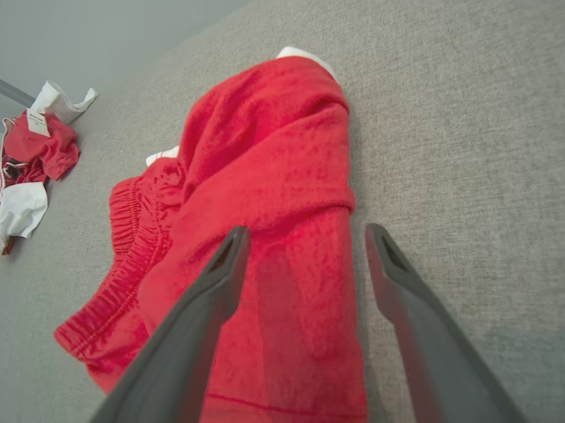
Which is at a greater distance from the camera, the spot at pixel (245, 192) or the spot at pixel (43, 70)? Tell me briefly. It's the spot at pixel (43, 70).
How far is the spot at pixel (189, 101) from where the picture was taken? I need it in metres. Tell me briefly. The spot at pixel (189, 101) sits about 0.253 meters away.
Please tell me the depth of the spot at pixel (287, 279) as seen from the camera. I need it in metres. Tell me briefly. The camera is 0.120 meters from the spot at pixel (287, 279).
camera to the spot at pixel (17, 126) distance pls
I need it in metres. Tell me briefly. Around 0.362 meters.
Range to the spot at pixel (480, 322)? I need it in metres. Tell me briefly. That's 0.098 meters.
